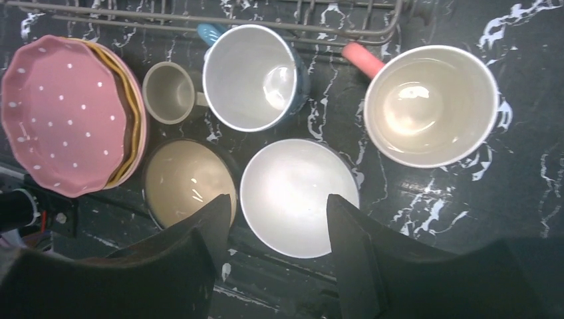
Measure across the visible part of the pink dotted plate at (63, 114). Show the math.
Real size ≈ 19.2 cm
Edges: (39, 39), (86, 193)
Apparent size = √((86 - 39)² + (193 - 39)²) = 161 px
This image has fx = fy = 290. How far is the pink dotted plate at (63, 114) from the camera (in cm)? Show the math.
Depth = focal length · real size / apparent size = 290 · 19.2 / 161 = 34.6 cm
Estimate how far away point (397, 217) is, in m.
0.313
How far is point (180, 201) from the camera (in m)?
0.359
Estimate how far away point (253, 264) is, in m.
0.386
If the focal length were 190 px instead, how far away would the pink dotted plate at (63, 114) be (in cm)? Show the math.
Depth = focal length · real size / apparent size = 190 · 19.2 / 161 = 22.7 cm
